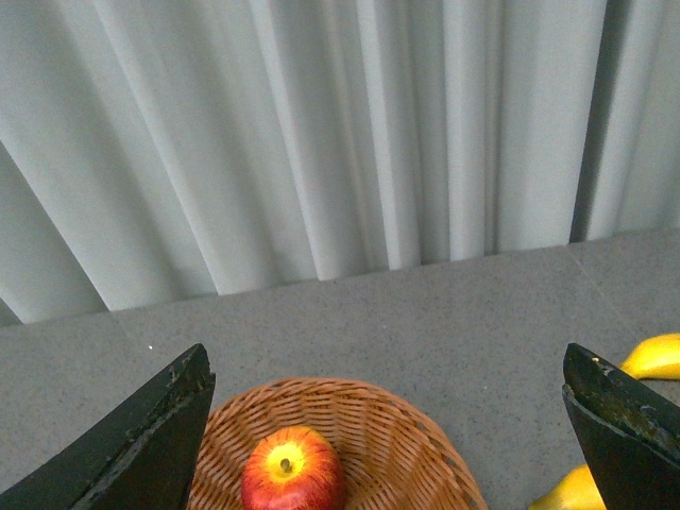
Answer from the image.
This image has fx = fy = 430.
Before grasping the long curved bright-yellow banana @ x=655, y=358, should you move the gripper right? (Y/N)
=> Y
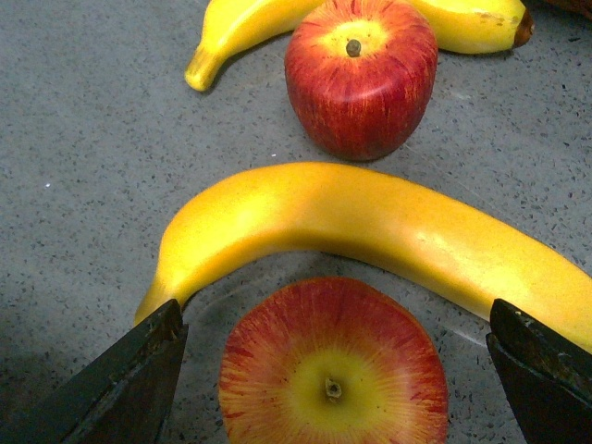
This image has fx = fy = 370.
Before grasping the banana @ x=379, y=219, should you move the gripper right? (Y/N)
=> Y
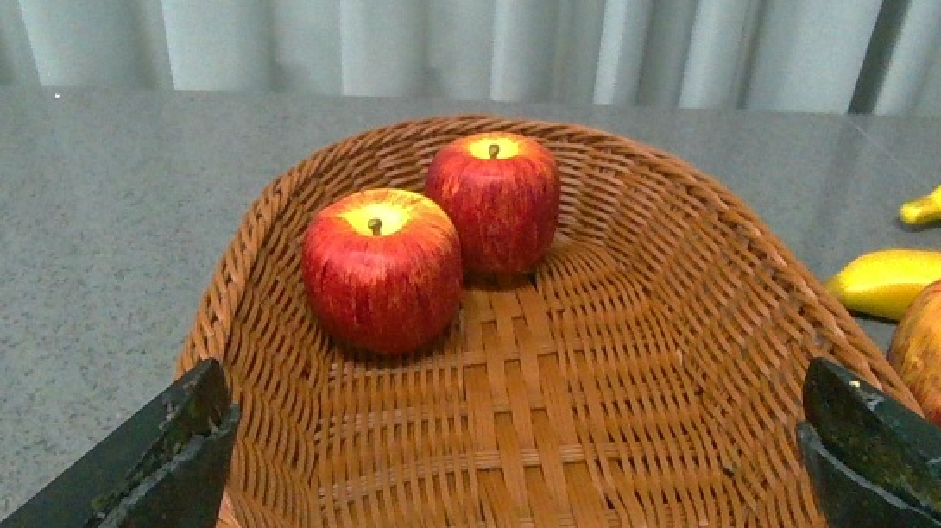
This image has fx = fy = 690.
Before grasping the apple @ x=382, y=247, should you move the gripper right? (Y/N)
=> N
